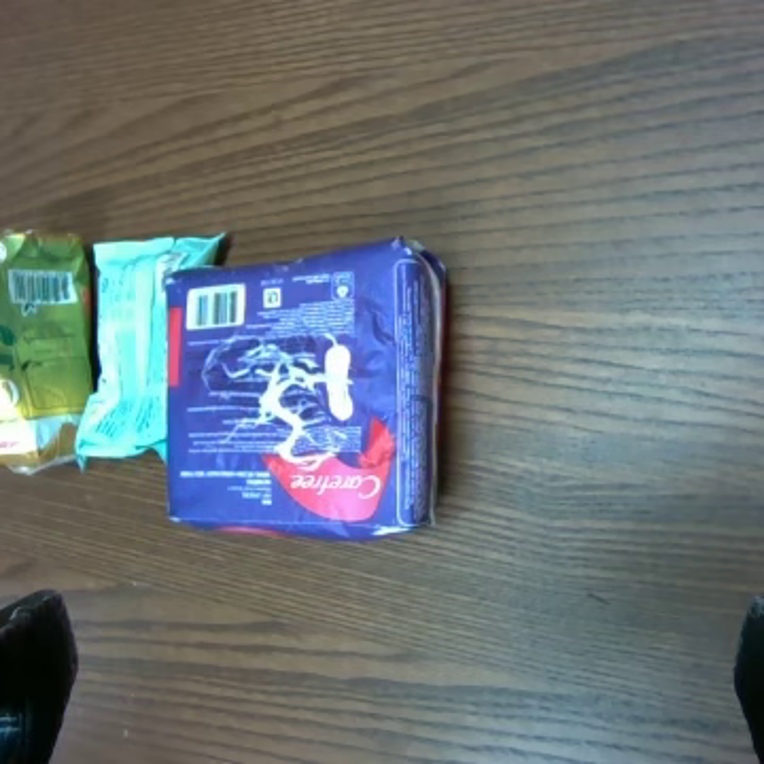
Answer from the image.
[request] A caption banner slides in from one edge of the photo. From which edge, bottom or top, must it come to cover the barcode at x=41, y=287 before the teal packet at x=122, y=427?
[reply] Top
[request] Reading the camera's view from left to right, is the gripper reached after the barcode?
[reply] Yes
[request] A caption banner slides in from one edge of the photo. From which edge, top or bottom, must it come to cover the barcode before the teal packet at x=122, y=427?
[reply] Top
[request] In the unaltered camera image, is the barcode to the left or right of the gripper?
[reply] Left
